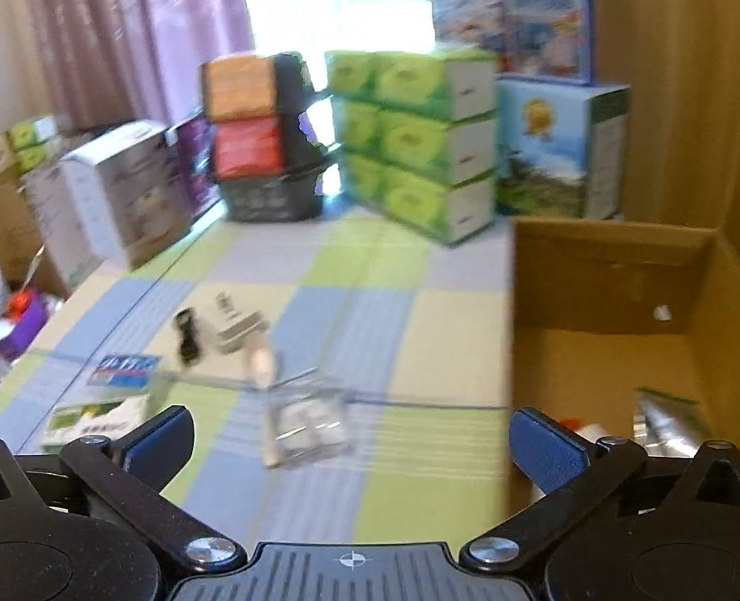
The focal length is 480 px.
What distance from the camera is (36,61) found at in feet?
5.124

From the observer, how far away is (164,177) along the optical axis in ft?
2.197

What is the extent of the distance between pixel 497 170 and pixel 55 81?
1.910m

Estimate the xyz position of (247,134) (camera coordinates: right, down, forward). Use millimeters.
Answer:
(-174, -239, 654)

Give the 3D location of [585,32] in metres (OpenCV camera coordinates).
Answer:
(0.273, -0.332, 0.495)

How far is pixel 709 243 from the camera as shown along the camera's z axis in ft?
1.240

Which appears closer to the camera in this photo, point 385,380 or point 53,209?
point 385,380

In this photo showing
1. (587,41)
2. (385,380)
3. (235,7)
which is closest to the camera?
(385,380)

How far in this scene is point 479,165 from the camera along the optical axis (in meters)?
0.603

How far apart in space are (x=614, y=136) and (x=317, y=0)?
1.352 m

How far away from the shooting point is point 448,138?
54.8 centimetres

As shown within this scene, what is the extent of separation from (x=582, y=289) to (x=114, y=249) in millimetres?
641

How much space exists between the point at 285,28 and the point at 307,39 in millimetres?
106

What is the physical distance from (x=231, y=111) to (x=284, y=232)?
0.200m

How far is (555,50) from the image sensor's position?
53.1 centimetres

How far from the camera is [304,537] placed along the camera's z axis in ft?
1.088

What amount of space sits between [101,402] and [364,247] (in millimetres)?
394

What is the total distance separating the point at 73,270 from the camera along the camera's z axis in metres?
1.238

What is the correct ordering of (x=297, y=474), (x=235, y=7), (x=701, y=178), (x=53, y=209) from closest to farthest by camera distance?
(x=297, y=474) → (x=701, y=178) → (x=53, y=209) → (x=235, y=7)

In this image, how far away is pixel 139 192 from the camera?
25.16 inches

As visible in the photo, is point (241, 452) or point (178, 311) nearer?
point (241, 452)

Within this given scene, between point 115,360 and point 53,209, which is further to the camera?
point 53,209

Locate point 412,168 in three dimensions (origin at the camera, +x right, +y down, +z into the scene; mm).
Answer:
(57, -173, 624)
